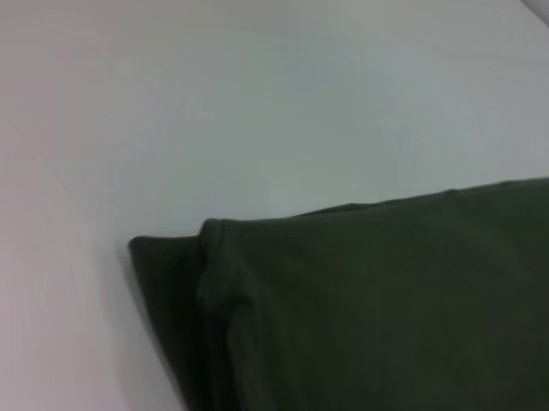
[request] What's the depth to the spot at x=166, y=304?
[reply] The camera sees the spot at x=166, y=304 at a depth of 9.7 inches.
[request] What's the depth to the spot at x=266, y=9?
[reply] The camera sees the spot at x=266, y=9 at a depth of 19.9 inches.
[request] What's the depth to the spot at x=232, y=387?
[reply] The camera sees the spot at x=232, y=387 at a depth of 8.8 inches.
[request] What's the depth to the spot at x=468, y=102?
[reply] The camera sees the spot at x=468, y=102 at a depth of 22.0 inches.
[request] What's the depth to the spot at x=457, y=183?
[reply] The camera sees the spot at x=457, y=183 at a depth of 17.2 inches.
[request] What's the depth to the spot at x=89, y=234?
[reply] The camera sees the spot at x=89, y=234 at a depth of 10.3 inches.
